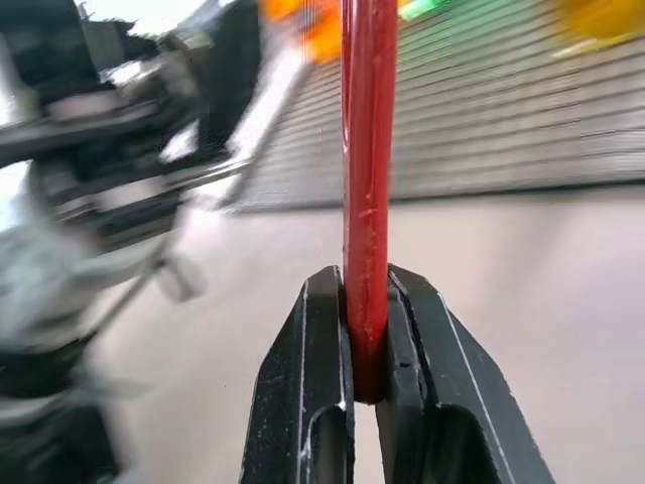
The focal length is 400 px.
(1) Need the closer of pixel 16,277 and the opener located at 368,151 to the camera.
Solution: the opener located at 368,151
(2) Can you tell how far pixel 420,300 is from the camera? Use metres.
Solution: roughly 0.076 m
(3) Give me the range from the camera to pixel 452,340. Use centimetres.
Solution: roughly 6.7 cm
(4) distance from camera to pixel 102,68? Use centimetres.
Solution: roughly 16.0 cm
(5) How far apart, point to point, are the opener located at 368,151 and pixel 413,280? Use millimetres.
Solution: roughly 32 mm
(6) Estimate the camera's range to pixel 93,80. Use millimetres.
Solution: roughly 159 mm
